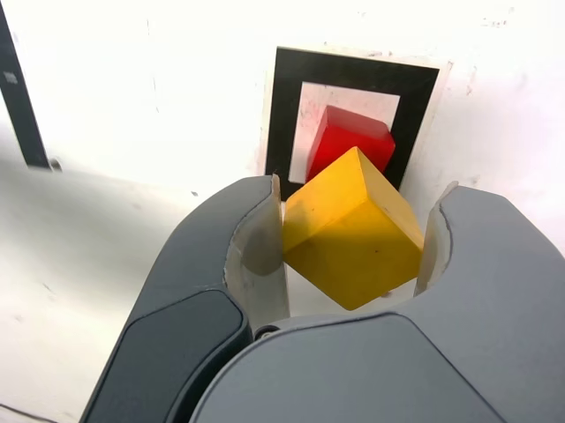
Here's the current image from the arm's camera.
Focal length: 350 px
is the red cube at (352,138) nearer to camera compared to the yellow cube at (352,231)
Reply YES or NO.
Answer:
NO
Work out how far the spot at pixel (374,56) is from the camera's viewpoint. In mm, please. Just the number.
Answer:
202
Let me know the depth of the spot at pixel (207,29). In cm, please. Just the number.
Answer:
20.4
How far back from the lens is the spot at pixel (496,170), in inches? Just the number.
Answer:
9.1
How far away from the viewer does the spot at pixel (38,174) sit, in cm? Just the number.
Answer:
27.3
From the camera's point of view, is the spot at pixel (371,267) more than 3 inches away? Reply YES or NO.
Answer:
YES
